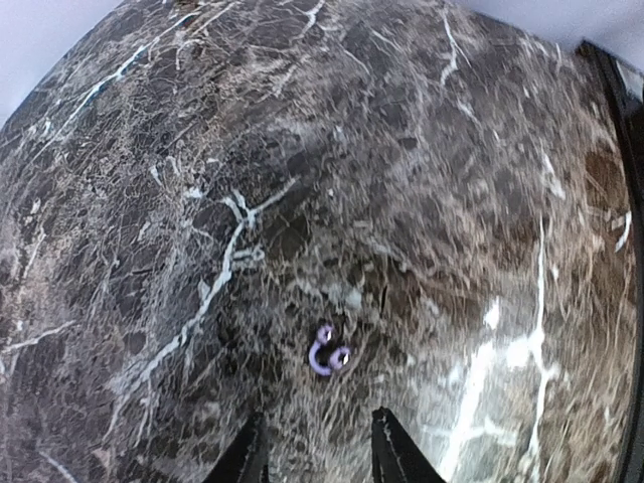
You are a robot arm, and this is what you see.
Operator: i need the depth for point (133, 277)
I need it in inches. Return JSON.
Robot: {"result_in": 8.6}
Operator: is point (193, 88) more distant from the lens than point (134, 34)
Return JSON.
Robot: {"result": false}
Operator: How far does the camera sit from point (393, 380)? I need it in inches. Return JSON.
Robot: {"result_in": 7.5}
